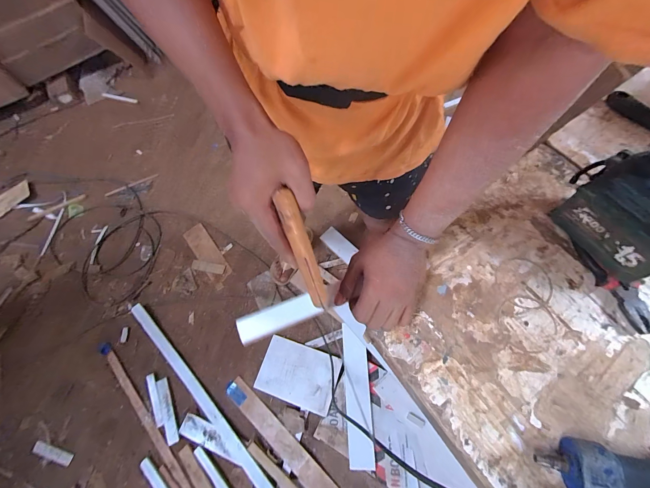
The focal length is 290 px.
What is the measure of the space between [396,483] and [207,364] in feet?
2.58

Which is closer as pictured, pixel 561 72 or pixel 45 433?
pixel 561 72

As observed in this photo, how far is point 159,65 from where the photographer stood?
1.88 meters

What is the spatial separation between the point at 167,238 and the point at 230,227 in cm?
31.9

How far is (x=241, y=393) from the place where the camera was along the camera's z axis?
3.604 feet

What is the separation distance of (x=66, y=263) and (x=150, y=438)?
0.91 meters

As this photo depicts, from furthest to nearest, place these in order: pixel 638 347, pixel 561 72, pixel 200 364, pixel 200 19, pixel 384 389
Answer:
pixel 200 364 → pixel 384 389 → pixel 638 347 → pixel 200 19 → pixel 561 72

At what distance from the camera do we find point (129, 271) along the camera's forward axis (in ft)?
4.34

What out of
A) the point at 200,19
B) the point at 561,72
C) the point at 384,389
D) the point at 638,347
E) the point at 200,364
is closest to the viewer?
the point at 561,72

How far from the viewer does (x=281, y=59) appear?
0.25 meters

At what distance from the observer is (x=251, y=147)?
0.27 m

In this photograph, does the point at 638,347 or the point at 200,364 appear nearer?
the point at 638,347

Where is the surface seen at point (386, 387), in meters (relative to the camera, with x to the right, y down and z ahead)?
(0.212, 0.497, 1.008)

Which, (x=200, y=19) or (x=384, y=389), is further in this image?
(x=384, y=389)

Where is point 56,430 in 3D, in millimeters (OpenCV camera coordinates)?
(-981, 681, 1058)

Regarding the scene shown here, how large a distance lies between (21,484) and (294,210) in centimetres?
147.4

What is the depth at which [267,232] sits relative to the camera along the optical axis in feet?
0.94

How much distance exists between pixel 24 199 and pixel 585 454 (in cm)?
223.2

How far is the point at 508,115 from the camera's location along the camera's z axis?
0.790ft

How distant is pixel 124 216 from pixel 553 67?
1.70 meters

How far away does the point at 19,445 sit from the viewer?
1.03 m

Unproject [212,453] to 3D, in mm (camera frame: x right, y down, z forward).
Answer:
(-392, 733, 1013)

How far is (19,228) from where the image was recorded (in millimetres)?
1432
